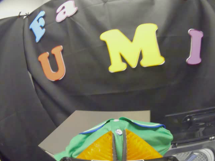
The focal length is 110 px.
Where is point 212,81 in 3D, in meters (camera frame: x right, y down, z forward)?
(0.802, -0.013, 0.534)

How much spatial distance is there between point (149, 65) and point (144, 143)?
24.47 inches

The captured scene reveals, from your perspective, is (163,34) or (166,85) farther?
(166,85)

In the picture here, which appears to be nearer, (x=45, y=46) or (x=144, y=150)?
(x=144, y=150)

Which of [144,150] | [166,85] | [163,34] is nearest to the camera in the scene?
[144,150]

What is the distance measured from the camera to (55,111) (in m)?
0.971

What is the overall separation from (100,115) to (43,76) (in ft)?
2.443

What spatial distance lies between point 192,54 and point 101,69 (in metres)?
0.643

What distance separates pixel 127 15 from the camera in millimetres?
560

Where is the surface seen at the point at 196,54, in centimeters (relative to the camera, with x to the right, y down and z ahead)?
(58.9, -22.0, 52.7)

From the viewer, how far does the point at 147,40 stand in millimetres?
587

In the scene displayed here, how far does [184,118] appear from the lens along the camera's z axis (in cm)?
32.4

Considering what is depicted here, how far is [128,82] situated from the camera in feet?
2.354

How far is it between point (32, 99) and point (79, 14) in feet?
3.037

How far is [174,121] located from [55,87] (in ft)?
3.000

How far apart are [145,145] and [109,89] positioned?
67.7 centimetres

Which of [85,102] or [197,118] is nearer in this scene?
[197,118]

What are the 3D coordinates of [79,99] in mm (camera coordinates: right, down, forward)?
(-235, 174, 855)

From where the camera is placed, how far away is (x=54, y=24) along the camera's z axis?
689mm

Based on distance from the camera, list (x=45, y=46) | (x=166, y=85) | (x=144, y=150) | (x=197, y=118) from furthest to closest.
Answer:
(x=45, y=46) → (x=166, y=85) → (x=197, y=118) → (x=144, y=150)

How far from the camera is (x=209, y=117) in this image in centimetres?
26.0

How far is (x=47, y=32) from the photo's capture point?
72.4 centimetres

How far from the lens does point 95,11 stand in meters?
0.591
